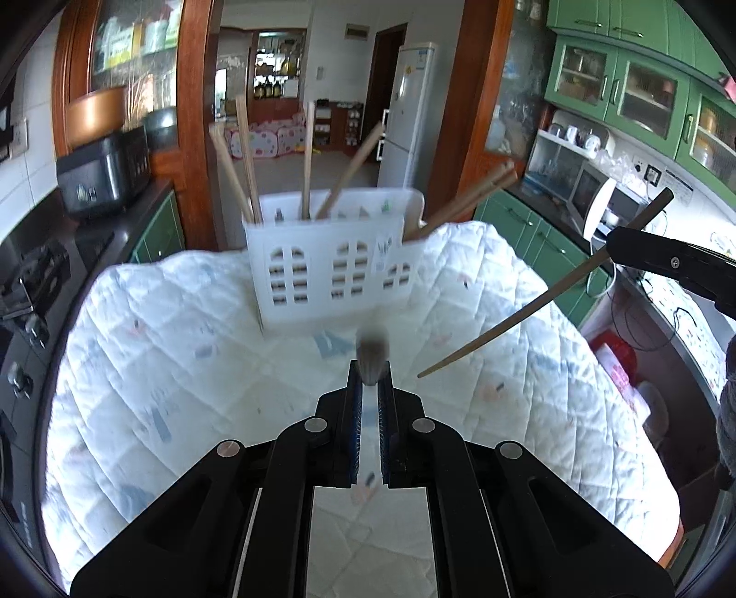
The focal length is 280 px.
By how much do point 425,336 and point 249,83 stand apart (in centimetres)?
497.1

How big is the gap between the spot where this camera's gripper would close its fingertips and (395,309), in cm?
23.7

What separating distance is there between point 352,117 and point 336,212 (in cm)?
421.9

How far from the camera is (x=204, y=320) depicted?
31.1 centimetres

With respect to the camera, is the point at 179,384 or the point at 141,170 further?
the point at 141,170

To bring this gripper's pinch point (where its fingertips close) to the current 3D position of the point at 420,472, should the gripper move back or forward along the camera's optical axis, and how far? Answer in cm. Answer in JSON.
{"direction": "back", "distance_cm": 6.4}

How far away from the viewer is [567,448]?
233 millimetres

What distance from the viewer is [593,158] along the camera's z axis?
812mm

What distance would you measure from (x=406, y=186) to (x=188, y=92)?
5.348 ft

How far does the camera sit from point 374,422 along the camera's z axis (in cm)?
24.7

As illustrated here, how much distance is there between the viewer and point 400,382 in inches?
11.41

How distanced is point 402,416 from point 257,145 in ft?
13.187

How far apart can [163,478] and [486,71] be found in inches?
58.30

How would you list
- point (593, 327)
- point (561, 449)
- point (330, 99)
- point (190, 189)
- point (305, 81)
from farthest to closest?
point (330, 99) > point (305, 81) > point (593, 327) > point (190, 189) > point (561, 449)

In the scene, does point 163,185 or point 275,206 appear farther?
point 163,185

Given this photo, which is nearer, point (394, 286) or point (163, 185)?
point (394, 286)

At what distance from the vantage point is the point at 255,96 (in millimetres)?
3459

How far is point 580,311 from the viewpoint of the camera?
84.5 cm

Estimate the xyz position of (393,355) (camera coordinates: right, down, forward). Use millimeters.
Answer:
(25, 65, 315)

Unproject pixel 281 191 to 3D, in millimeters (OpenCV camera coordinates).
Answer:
(-862, -1027, 2519)

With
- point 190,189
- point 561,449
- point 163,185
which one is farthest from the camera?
point 190,189

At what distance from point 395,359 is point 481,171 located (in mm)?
1233

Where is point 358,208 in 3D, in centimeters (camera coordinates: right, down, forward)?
(-1.4, -10.0, 30.9)

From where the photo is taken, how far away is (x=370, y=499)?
0.194m

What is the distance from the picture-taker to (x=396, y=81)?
1.731 m

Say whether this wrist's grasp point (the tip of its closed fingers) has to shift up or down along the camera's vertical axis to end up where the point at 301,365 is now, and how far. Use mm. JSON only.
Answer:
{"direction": "down", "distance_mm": 37}

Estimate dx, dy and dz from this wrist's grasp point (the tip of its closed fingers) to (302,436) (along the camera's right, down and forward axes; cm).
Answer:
(-1.9, 0.5, -5.8)
